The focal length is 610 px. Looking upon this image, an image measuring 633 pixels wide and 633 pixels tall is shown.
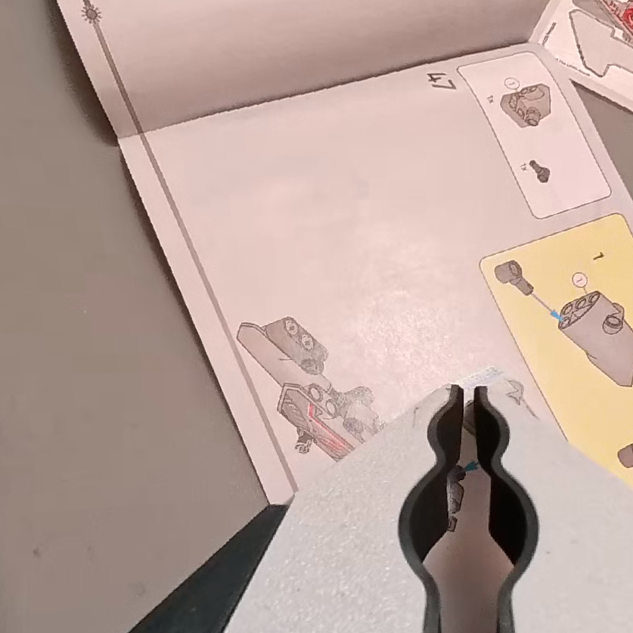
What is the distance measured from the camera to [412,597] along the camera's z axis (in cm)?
7.2

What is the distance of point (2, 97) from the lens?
199 millimetres

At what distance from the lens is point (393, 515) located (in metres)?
0.088

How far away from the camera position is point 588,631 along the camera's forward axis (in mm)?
62

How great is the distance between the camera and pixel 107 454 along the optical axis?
151 mm

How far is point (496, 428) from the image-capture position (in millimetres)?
112

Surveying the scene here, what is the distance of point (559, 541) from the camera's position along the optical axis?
0.253ft
